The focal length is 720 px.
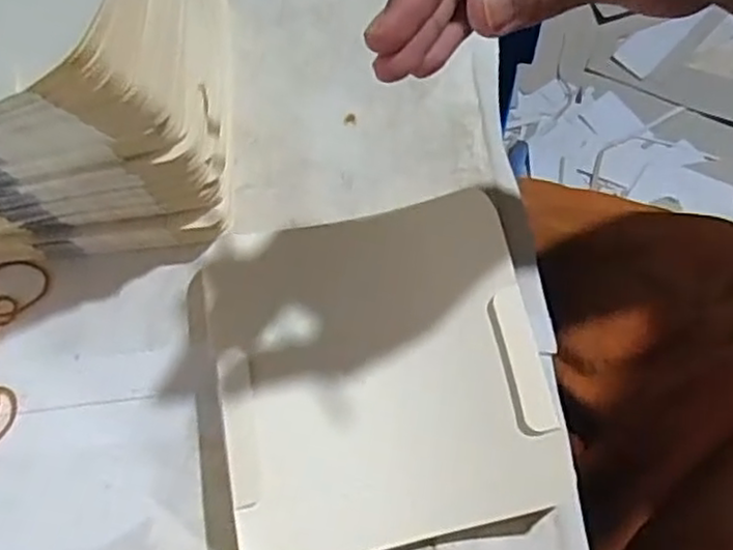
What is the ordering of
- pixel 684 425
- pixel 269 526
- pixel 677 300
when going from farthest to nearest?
1. pixel 677 300
2. pixel 684 425
3. pixel 269 526

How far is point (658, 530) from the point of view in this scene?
437 mm

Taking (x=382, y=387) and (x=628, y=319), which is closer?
(x=382, y=387)

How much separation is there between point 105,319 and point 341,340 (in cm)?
13.1

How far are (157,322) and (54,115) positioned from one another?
14.4 cm

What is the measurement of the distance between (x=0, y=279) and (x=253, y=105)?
0.173 m

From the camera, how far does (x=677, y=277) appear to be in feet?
1.640

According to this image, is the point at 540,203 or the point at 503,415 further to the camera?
the point at 540,203

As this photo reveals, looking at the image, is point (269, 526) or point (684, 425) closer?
point (269, 526)

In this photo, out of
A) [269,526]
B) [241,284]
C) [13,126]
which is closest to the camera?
[13,126]

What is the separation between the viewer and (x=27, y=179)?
13.54 inches

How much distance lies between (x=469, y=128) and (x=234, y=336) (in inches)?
7.23

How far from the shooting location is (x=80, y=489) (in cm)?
38.6

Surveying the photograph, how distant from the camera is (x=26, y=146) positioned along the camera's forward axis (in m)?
0.318

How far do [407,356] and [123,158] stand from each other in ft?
0.566

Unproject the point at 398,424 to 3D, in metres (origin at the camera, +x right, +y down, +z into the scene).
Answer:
(0.017, 0.074, 0.379)

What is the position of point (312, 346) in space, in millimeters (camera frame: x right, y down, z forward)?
(-27, 36, 388)

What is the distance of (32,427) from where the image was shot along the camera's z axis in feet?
1.301

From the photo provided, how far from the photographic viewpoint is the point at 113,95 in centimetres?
28.7

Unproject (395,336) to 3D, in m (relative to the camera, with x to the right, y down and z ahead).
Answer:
(0.016, 0.031, 0.391)

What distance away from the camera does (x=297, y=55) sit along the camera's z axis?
459 millimetres

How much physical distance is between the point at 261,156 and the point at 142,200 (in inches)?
3.40

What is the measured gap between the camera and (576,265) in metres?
0.525
